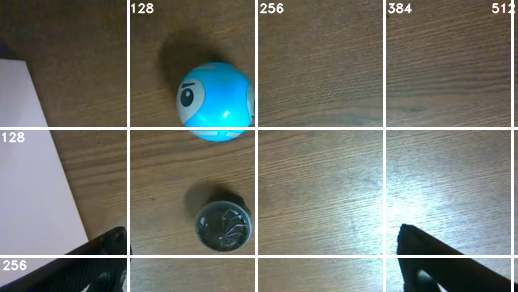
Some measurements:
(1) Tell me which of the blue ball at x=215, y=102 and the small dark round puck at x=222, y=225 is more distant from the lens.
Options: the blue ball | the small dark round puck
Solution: the small dark round puck
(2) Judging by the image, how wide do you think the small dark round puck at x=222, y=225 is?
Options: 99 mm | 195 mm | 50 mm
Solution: 50 mm
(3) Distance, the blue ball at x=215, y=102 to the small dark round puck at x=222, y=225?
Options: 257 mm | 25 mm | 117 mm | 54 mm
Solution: 117 mm
